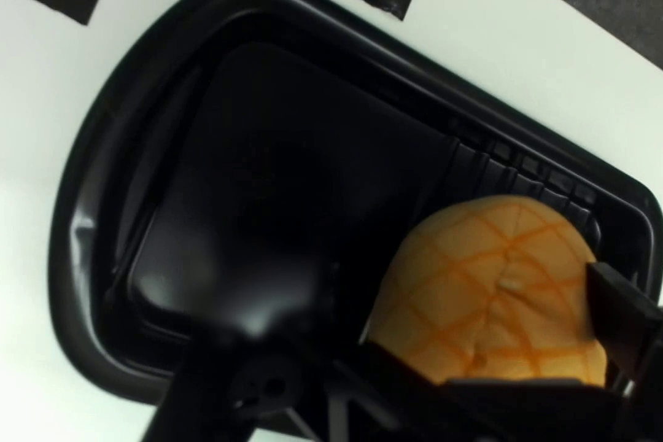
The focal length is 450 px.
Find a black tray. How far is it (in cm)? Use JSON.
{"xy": [272, 115], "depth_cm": 17.9}
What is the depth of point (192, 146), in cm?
17.2
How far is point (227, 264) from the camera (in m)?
0.183
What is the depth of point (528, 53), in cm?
21.3
